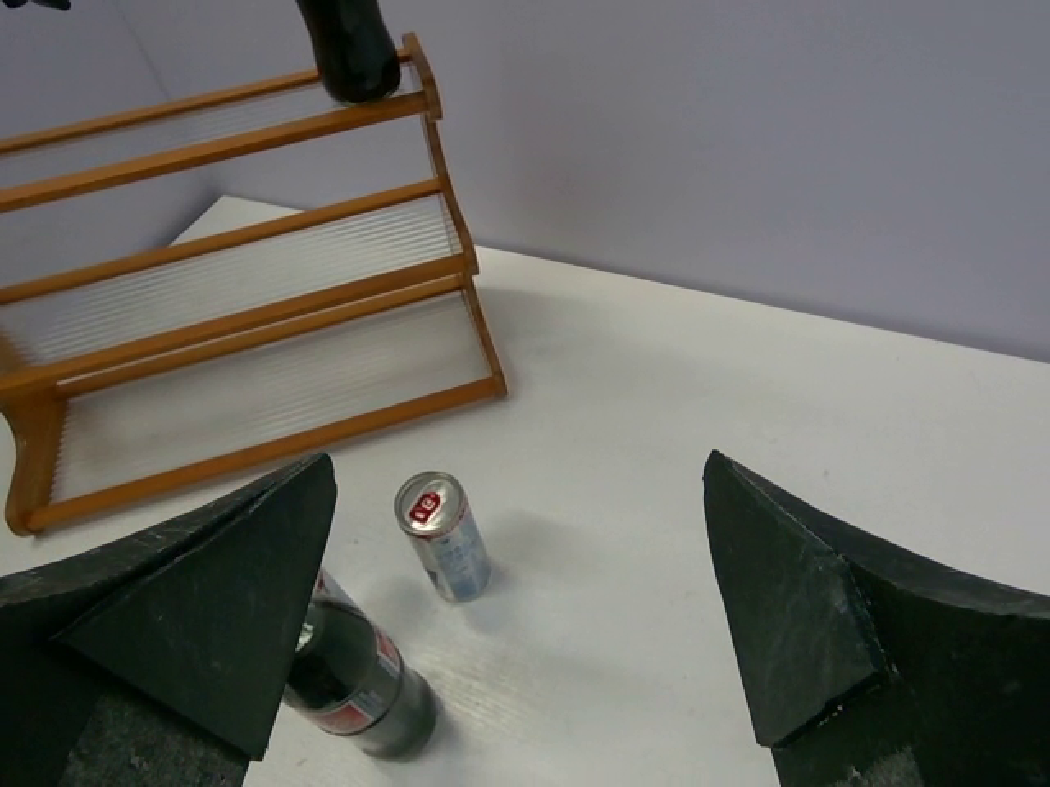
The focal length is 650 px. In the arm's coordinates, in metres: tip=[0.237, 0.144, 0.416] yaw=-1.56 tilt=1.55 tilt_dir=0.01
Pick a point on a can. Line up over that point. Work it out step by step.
Can: pixel (432, 509)
Where the gripper would land: (589, 765)
Error right in the picture ≈ -0.100 m
Error up in the picture ≈ 0.143 m
Picture right, in the arm's axes = (cos(yaw), sin(yaw)) = (cos(-1.56), sin(-1.56)) = (0.011, -1.000)
Picture up, in the arm's axes = (-sin(yaw), cos(yaw)) = (1.000, 0.011)
Move = error right × picture right + error up × picture up = -0.100 × (0.011, -1.000) + 0.143 × (1.000, 0.011) = (0.142, 0.102) m
Target = tip + move = (0.237, 0.144) + (0.142, 0.102) = (0.379, 0.246) m
Length of the move = √(0.142² + 0.102²) = 0.175 m
Already lined up (within 0.02 m)? 0.175 ≥ 0.02, so no
